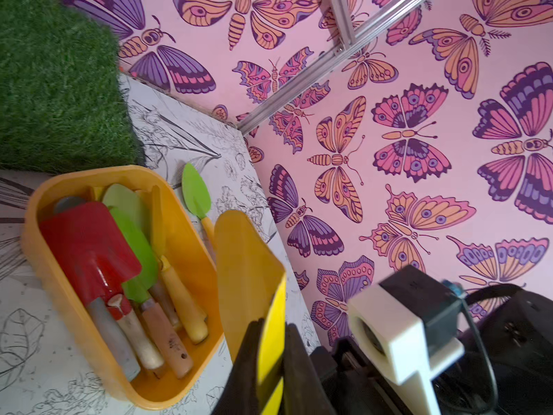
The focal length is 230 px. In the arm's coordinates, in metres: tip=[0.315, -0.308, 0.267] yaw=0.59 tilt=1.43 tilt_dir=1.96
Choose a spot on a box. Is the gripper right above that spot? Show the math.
Box: pixel (61, 298)
Where the gripper would land: (31, 414)
Error right in the picture: about -0.040 m (measured in the arm's xy plane; from this camera angle, the point appears right of the landing spot)
Error up in the picture: about 0.065 m
Picture right, in the arm's axes = (cos(yaw), sin(yaw)) = (cos(0.59), sin(0.59)) = (0.831, 0.556)
Picture up, in the arm's axes = (-sin(yaw), cos(yaw)) = (-0.556, 0.831)
Move = error right * picture right + error up * picture up = -0.040 * (0.831, 0.556) + 0.065 * (-0.556, 0.831) = (-0.069, 0.032) m
New position = tip + move = (0.315, -0.308) + (-0.069, 0.032) = (0.246, -0.276) m
Length of the move = sqrt((-0.069)^2 + 0.032^2) = 0.076 m
Lined up (within 0.02 m)? 0.076 >= 0.02, so no
